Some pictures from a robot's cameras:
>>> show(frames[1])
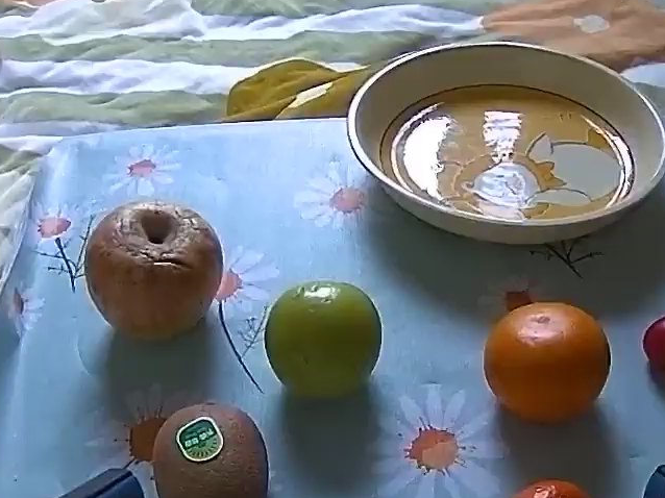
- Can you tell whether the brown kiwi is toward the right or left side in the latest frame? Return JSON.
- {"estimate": "left"}
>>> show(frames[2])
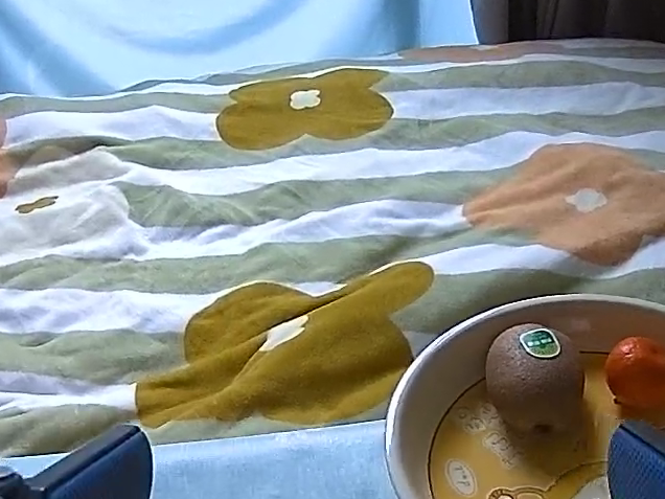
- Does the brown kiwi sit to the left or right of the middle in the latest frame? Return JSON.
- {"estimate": "right"}
